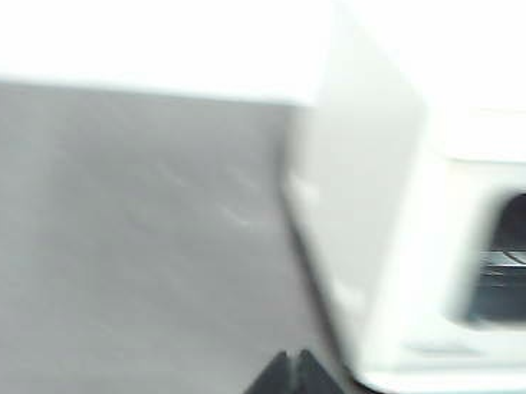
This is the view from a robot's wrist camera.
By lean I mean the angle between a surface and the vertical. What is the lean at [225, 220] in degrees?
90

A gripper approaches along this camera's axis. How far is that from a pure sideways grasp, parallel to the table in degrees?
31

